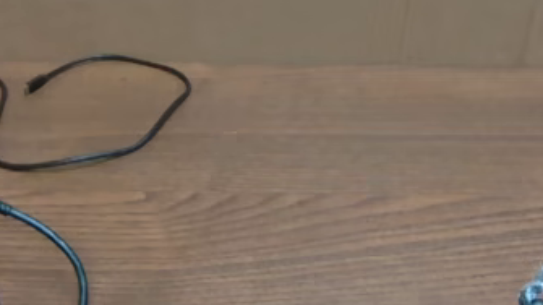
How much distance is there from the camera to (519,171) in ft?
1.442

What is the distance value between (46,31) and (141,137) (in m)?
0.231

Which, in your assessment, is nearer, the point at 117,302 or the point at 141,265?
the point at 117,302

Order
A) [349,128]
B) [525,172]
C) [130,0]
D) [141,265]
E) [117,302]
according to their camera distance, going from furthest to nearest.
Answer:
[130,0] > [349,128] > [525,172] > [141,265] > [117,302]

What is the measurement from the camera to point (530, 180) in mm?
426

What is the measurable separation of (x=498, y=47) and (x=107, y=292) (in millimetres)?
517

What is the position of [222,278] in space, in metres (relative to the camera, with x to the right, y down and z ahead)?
(-0.031, 0.078, 0.331)

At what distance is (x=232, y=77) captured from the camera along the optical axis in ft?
1.929

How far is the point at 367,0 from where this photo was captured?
0.588 meters

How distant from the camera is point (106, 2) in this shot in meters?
0.584

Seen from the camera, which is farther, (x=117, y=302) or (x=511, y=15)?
(x=511, y=15)

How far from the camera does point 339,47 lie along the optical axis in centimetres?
61.6

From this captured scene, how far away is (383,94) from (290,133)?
129mm

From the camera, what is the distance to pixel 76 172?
1.393ft

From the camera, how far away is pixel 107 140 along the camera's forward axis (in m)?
0.467

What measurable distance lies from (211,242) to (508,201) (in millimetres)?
226

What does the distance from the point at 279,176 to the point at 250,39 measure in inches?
9.39

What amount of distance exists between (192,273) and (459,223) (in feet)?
0.632

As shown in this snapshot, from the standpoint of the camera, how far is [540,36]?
0.612 meters

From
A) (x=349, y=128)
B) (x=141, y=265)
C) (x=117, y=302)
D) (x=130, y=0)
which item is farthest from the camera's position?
(x=130, y=0)

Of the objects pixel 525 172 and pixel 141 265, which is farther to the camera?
pixel 525 172

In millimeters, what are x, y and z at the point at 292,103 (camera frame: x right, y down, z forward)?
(21, -51, 536)

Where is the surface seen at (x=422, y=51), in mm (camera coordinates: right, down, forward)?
(177, -120, 619)
